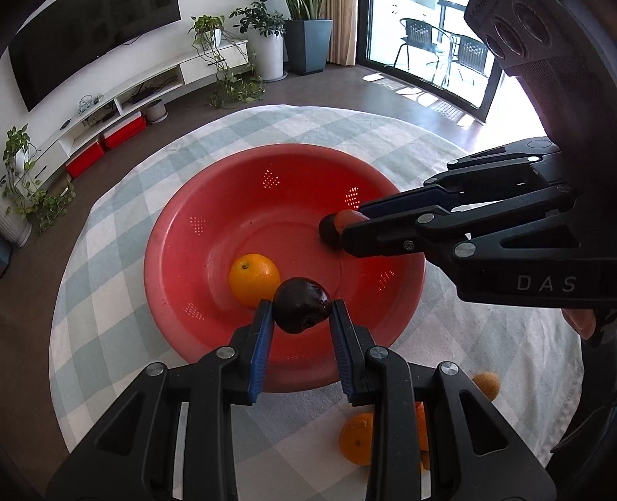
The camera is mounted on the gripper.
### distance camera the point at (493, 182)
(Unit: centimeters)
9.0 cm.

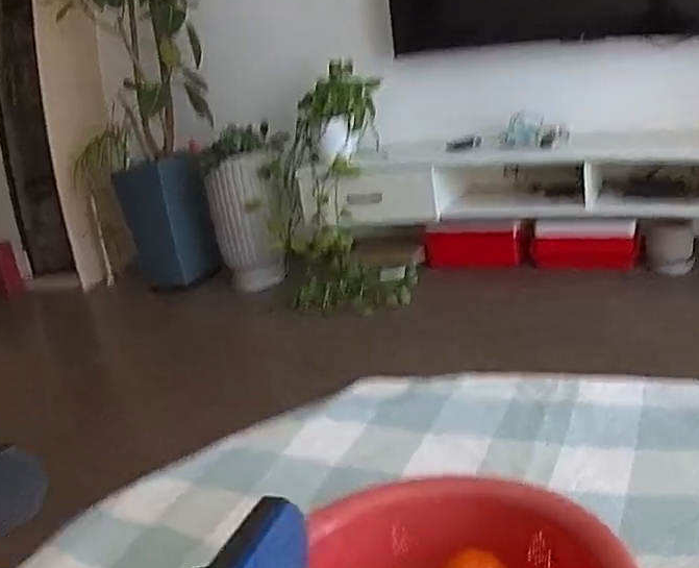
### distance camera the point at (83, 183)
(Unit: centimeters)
297.3 cm.

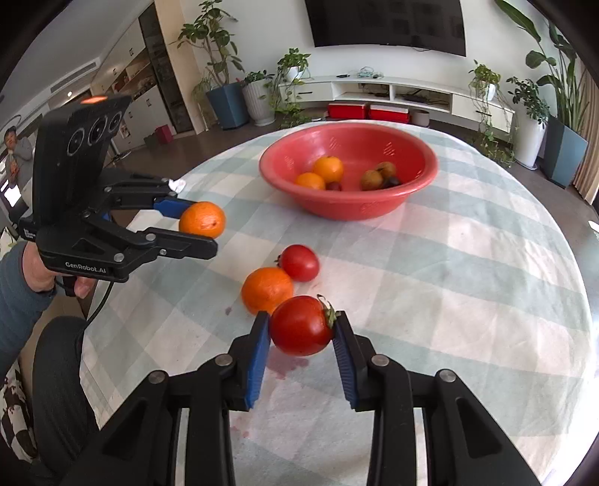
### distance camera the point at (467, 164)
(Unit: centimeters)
28.1 cm.

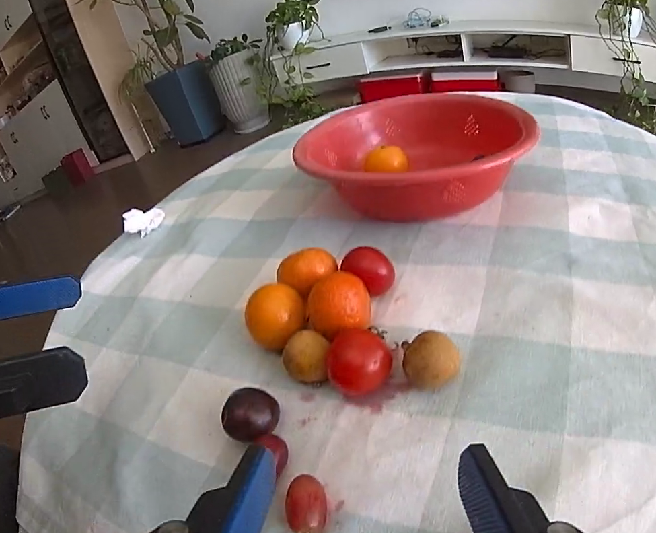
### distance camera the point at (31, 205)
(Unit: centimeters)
355.6 cm.

